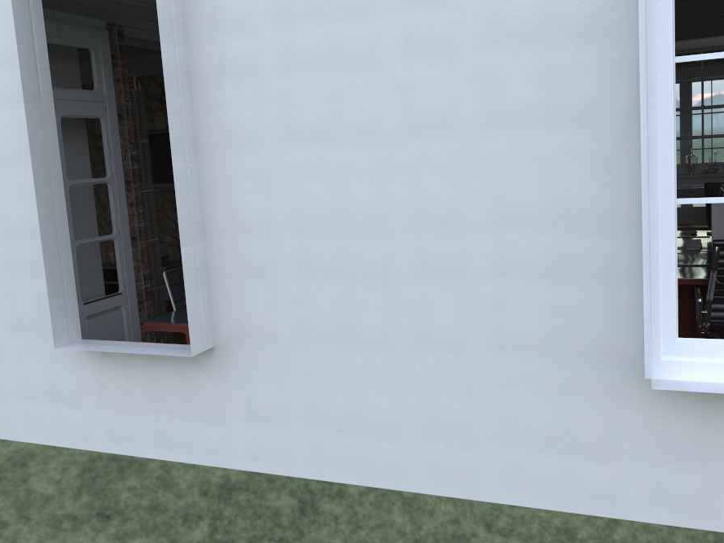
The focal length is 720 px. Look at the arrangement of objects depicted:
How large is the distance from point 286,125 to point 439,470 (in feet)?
6.07

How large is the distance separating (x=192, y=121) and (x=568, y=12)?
1.95m

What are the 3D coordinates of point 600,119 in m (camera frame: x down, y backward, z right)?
(-0.63, -2.97, 0.99)

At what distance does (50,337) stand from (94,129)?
18.1 ft

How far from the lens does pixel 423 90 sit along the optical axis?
324 centimetres

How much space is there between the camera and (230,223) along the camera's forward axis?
12.4 feet

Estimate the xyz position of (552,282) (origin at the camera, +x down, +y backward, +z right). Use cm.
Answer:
(5, -317, 84)

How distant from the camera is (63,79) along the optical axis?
18.1 feet

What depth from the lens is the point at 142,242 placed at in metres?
5.81

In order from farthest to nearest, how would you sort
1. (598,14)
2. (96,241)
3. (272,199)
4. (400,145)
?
(96,241)
(272,199)
(400,145)
(598,14)

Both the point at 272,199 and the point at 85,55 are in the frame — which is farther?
the point at 85,55

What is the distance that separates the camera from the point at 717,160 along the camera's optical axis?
802cm

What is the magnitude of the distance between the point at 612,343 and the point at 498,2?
1.55m

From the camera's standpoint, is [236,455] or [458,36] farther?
[236,455]

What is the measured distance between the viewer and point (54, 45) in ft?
17.8

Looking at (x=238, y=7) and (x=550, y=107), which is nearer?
(x=550, y=107)

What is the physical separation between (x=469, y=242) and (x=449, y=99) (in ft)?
2.13

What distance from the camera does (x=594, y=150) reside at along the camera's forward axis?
3.00 m

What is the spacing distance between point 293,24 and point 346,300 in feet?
4.48

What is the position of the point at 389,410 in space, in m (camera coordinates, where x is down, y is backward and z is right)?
(0.69, -3.60, 0.14)

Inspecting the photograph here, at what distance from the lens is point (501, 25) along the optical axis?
10.0 ft

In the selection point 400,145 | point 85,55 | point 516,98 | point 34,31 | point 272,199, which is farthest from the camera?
point 85,55

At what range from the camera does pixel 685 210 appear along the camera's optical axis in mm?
7918
